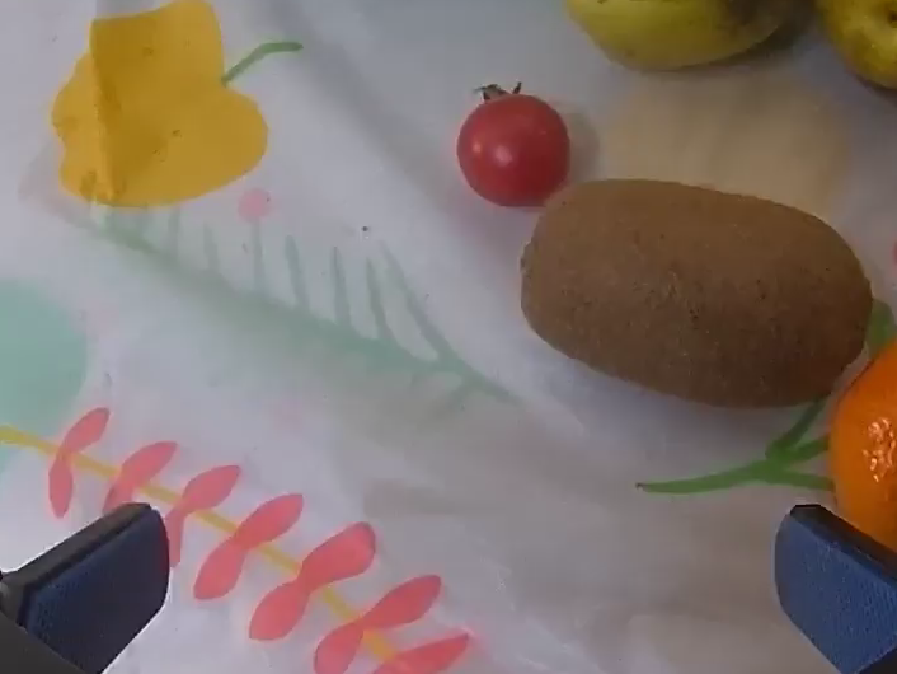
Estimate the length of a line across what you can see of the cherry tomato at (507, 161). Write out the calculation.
Actual span: about 2.7 cm
Endpoints: (487, 198), (542, 100)
Apparent span = sqrt((542 - 487)^2 + (198 - 100)^2) = 112 px
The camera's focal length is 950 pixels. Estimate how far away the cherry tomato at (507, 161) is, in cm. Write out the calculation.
Distance = focal length * actual span / apparent span = 950 * 2.7 / 112 = 22.9 cm
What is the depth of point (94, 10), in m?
0.28
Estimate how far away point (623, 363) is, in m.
0.19
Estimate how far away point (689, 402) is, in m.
0.21
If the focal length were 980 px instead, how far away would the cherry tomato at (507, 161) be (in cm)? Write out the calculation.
Distance = focal length * actual span / apparent span = 980 * 2.7 / 112 = 23.6 cm
